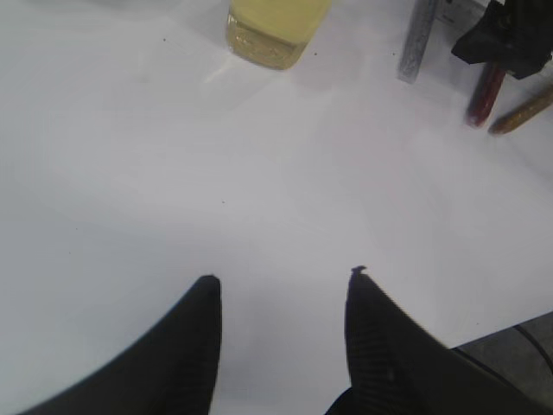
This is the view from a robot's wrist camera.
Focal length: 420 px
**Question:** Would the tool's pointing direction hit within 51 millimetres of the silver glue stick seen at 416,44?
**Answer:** no

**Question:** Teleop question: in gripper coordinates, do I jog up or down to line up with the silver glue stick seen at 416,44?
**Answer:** up

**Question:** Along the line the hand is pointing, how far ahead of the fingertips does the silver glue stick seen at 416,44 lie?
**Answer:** 0.264 metres

